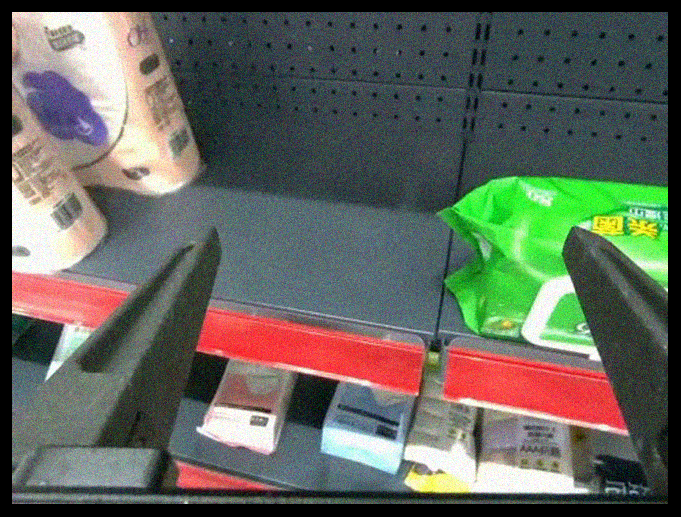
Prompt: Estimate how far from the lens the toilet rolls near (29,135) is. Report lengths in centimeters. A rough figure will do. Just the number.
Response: 33

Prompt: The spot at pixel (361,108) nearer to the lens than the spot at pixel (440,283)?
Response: no

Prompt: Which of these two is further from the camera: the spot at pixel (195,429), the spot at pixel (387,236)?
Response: spot at pixel (195,429)

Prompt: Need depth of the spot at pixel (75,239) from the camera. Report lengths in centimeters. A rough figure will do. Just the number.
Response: 38

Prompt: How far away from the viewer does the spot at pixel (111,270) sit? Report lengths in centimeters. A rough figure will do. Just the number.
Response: 38

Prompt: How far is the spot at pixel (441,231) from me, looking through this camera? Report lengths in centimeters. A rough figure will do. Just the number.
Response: 39

